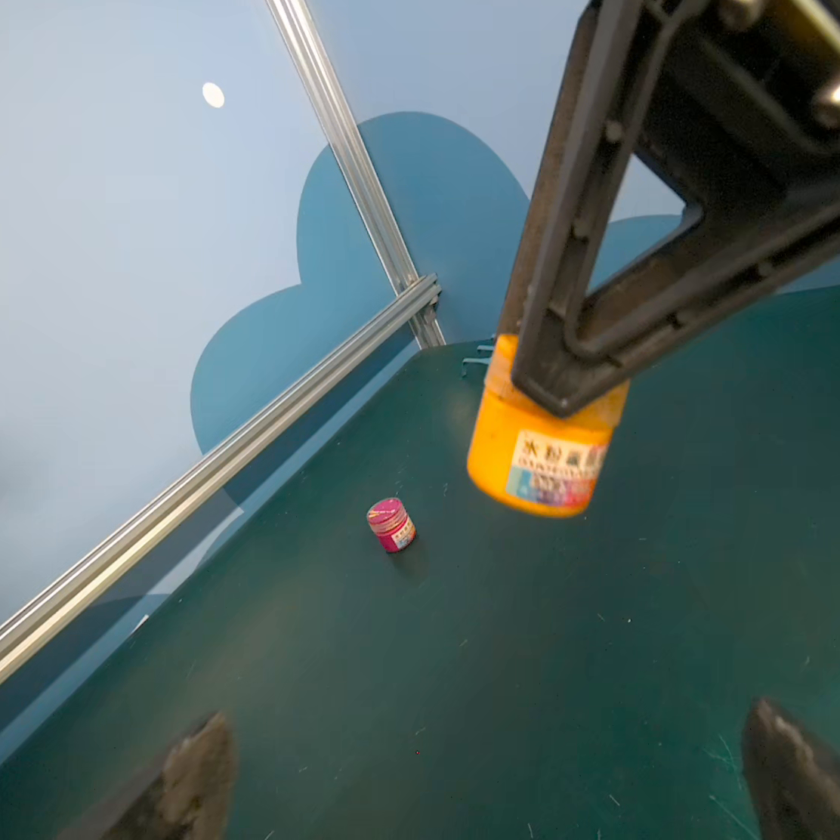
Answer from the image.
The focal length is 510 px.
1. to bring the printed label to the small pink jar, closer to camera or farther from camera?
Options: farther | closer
farther
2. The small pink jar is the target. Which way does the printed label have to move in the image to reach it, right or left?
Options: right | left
left
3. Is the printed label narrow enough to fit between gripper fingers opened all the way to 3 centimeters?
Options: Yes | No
Yes
